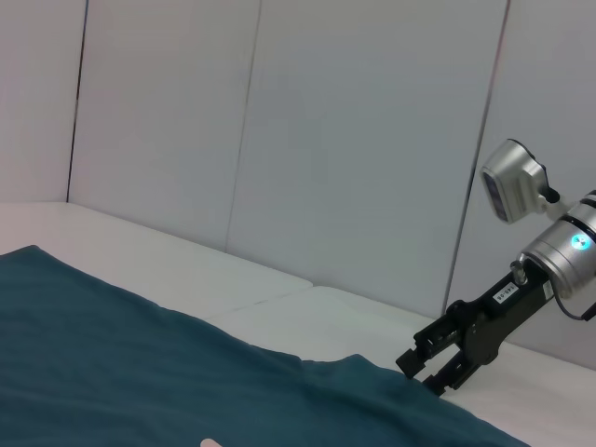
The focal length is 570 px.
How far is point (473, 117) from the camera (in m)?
0.766
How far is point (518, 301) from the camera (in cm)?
51.0
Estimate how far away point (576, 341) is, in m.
0.717
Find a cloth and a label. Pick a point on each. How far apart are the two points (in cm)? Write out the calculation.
Cloth: pixel (104, 367), depth ≈ 47.8 cm
Label: pixel (509, 289), depth ≈ 51.9 cm
Offset across the image ≈ 35.9 cm
Depth offset = 51.9 - 47.8 = 4.1 cm
Distance = sqrt(offset across the image^2 + depth offset^2) = sqrt(35.9^2 + 4.1^2) = 36.1 cm
